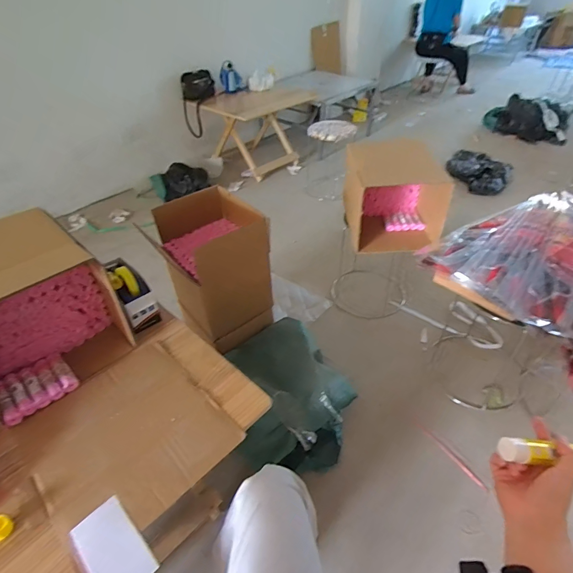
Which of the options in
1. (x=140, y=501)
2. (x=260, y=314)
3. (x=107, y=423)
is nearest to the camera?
(x=140, y=501)

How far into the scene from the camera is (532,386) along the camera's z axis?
1305mm

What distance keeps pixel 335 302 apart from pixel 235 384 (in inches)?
37.73

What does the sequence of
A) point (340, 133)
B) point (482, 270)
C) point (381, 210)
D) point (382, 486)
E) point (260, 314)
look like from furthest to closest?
point (340, 133) > point (381, 210) > point (260, 314) > point (382, 486) > point (482, 270)

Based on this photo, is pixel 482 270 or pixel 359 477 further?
pixel 359 477

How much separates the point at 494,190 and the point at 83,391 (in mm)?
2638

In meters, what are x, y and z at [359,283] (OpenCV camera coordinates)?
(0.351, -0.014, 1.733)

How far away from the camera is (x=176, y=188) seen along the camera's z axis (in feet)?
9.084

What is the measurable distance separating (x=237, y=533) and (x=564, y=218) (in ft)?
4.022

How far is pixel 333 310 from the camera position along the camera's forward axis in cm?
166.8

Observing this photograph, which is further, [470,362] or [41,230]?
[470,362]

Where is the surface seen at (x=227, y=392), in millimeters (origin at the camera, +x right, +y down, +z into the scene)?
(-136, 243, 825)

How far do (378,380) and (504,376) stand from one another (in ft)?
1.527

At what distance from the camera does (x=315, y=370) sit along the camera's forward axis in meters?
1.200

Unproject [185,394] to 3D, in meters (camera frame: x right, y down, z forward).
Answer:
(-0.232, 0.248, 0.828)

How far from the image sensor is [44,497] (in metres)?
0.668

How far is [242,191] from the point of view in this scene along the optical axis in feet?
8.853

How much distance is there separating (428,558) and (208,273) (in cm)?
97.2

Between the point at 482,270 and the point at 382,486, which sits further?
the point at 382,486

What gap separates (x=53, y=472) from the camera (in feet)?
2.311

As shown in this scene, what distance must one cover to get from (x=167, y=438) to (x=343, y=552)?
0.634 meters

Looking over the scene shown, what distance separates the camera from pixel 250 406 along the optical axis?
2.559 ft

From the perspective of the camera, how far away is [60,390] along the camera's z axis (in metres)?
0.835
